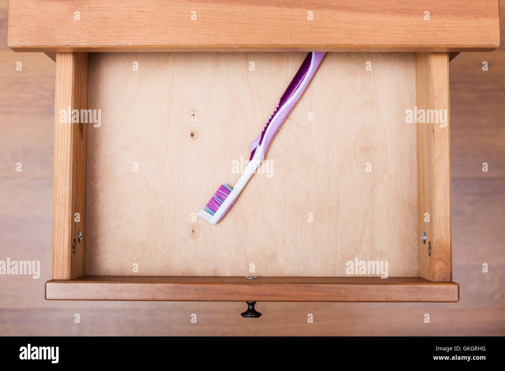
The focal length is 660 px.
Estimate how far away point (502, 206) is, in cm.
61.2
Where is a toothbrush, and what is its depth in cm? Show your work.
Location: (263, 139)
Endpoints: (210, 222), (319, 53)
Size in pixels = √((319 - 210)² + (222 - 53)²) = 201 px
Actual size ≈ 15.6 cm
Distance from the camera = focal length × actual size / size in pixels = 660 × 15.6 / 201 = 51.2 cm
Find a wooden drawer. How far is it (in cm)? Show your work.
Location: (279, 207)
Endpoints: (55, 176), (449, 179)
Size in pixels = √((449 - 55)² + (179 - 176)²) = 394 px
Actual size ≈ 30.7 cm
Distance from the camera = focal length × actual size / size in pixels = 660 × 30.7 / 394 = 51.4 cm
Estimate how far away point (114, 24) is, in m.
0.462
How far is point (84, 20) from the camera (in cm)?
46.2
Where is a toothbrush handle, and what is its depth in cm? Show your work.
Location: (287, 102)
Endpoints: (251, 159), (318, 51)
Size in pixels = √((318 - 251)² + (159 - 51)²) = 127 px
Actual size ≈ 9.9 cm
Distance from the camera = focal length × actual size / size in pixels = 660 × 9.9 / 127 = 51.4 cm
